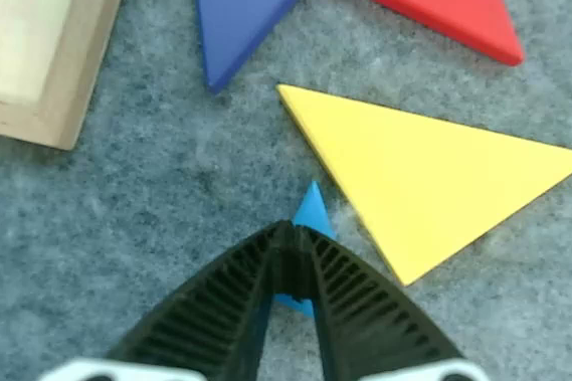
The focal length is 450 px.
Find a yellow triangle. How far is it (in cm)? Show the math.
Position in the image: (428, 183)
Opposite edges: (398, 276), (435, 118)
Apparent span = √((435 - 398)² + (276 - 118)²) = 162 px
Physical span ≈ 4.7 cm
Depth = focal length · physical span / apparent span = 450 · 4.7 / 162 = 13.1 cm
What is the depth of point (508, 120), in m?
0.143
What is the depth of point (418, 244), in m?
0.128
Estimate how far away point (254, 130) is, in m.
0.139
